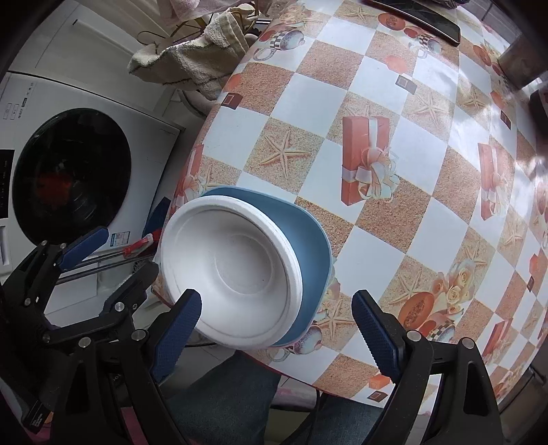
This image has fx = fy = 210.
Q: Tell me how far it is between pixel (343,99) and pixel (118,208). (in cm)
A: around 86.2 centimeters
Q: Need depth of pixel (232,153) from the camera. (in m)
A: around 0.198 meters
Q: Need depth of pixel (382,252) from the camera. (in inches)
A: around 6.8 inches
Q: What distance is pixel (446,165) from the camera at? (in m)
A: around 0.148 meters
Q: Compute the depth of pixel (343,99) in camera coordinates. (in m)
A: around 0.168 meters
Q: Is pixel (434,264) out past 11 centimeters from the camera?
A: yes
